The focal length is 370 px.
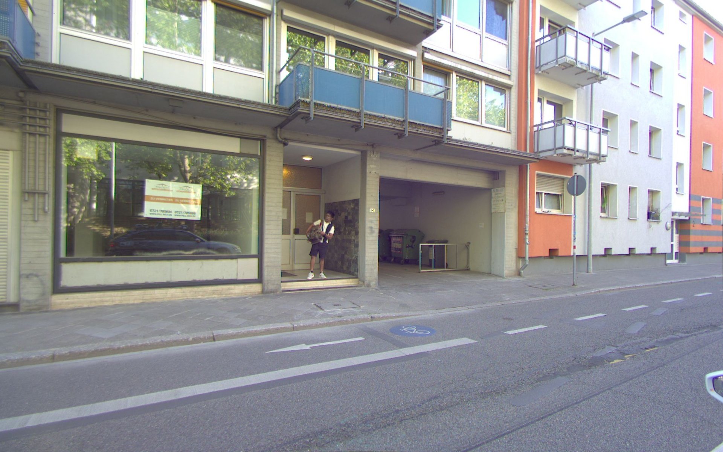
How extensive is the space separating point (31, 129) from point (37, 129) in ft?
0.23

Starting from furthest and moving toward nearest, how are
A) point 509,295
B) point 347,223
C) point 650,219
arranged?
point 650,219 → point 347,223 → point 509,295

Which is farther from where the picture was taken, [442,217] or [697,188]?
[697,188]

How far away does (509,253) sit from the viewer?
12278mm

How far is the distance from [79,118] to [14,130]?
3.01 feet

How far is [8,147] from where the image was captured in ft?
20.0

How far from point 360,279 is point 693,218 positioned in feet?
64.9

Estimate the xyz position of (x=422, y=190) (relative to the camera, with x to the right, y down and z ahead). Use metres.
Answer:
(2.49, -1.57, 15.93)

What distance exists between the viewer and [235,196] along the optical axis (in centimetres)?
1002

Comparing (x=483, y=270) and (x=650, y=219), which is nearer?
(x=483, y=270)

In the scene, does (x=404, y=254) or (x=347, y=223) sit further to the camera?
(x=404, y=254)

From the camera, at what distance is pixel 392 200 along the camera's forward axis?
1724 cm

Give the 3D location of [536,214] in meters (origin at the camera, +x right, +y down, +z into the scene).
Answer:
(5.93, -0.46, 12.73)

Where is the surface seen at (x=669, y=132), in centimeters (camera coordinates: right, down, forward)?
(1475, -447, 1791)

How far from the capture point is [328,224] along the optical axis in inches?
367

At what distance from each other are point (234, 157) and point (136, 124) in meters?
1.97

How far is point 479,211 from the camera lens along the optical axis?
13.1 metres

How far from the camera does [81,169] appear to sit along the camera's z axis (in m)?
10.7

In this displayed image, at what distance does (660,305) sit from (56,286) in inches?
466

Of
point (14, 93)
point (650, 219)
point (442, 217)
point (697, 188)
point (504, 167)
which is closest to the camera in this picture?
point (14, 93)

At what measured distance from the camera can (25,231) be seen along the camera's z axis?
6156mm

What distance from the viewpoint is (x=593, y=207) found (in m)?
14.5

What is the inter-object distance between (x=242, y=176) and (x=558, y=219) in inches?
426
